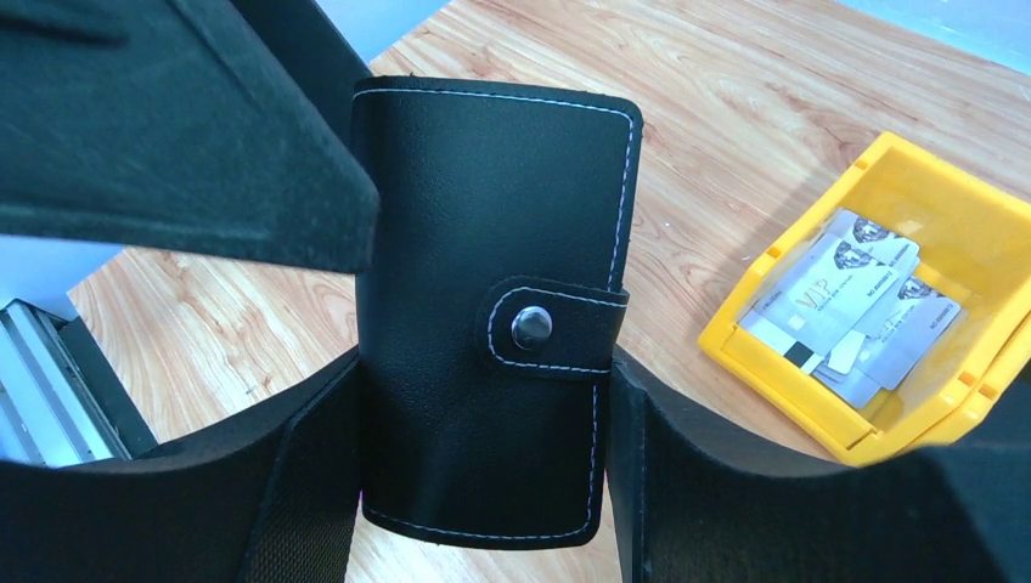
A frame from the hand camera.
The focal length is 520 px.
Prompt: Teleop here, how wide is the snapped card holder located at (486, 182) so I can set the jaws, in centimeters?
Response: I'd estimate 6.2cm.

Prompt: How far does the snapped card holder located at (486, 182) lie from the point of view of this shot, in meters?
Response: Estimated at 0.113m.

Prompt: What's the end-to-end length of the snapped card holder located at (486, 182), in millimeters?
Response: 102mm or so.

